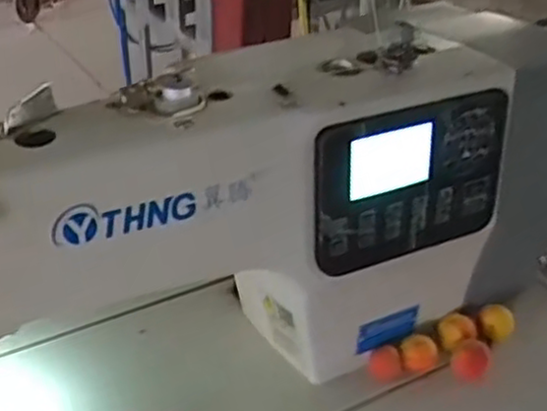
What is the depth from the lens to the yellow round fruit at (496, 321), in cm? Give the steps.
Opposite edges: (496, 304), (496, 343)
True size parallel to the image plane ≈ 3.2 cm
Size in the image = 343 − 304 = 39 px
Focal length ≈ 730 px
Distance from the camera = focal length × true size ÷ size in the image = 730 × 3.2 ÷ 39 = 59.9 cm
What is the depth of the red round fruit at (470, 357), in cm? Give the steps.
Opposite edges: (470, 339), (470, 381)
True size parallel to the image plane ≈ 3.2 cm
Size in the image = 381 − 339 = 42 px
Distance from the camera = focal length × true size ÷ size in the image = 730 × 3.2 ÷ 42 = 55.6 cm
